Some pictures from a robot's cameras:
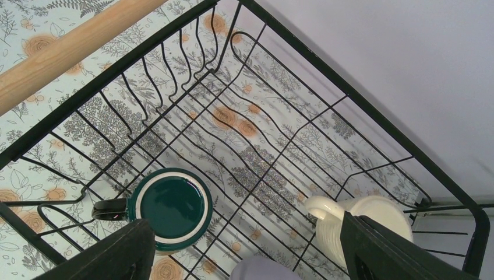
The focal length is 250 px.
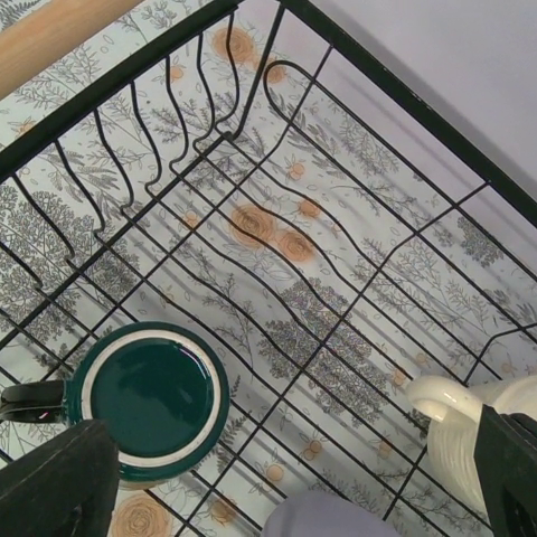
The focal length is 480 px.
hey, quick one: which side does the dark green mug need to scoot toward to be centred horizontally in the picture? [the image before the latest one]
right
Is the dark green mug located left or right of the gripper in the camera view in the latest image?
left
